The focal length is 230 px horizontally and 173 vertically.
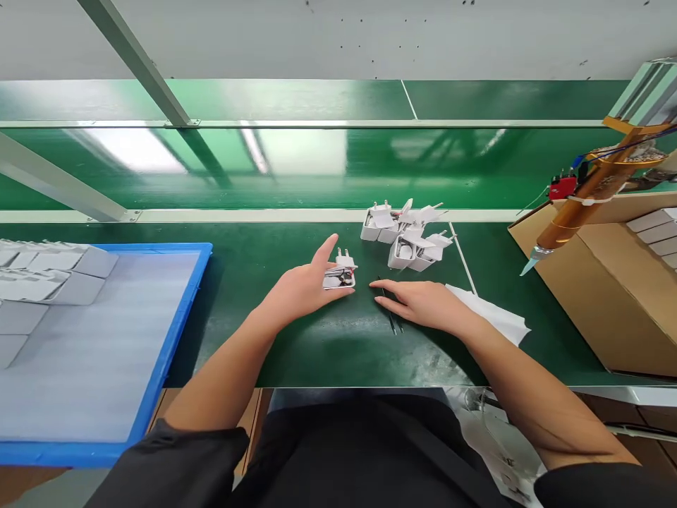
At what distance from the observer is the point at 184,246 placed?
15.27 inches

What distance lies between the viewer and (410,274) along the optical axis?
42.3 centimetres

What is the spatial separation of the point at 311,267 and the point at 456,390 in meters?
0.99

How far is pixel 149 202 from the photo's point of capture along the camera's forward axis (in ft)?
1.61

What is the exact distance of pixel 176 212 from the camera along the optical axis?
46.1 cm

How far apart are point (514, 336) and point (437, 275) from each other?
0.522ft

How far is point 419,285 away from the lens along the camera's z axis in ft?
1.02

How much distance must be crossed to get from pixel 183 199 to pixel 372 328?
20.48 inches

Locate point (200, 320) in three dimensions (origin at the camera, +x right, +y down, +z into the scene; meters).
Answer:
(-0.216, 0.138, 0.358)

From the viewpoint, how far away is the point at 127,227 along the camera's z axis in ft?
1.50

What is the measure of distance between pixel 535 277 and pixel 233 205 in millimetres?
596

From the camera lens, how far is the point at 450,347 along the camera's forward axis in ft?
1.09

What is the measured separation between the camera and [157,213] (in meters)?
0.46

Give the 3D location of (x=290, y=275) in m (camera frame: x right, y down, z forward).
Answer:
(-0.059, 0.035, 0.283)

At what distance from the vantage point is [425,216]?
1.210 feet

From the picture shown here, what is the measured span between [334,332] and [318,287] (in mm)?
124

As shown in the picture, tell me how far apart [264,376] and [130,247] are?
0.36 metres

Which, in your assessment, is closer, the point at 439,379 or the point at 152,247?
the point at 439,379

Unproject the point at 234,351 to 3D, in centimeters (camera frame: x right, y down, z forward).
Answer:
(-11.3, 14.1, 24.9)
